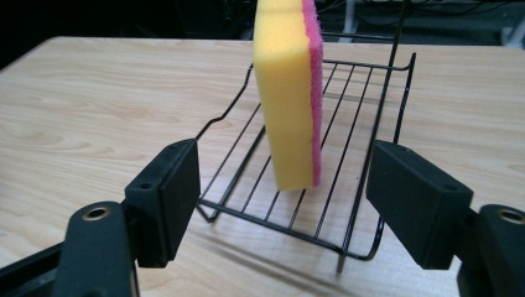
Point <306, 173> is 0.057 m above the table.
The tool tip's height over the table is 0.113 m.
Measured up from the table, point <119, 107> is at 0.000 m.
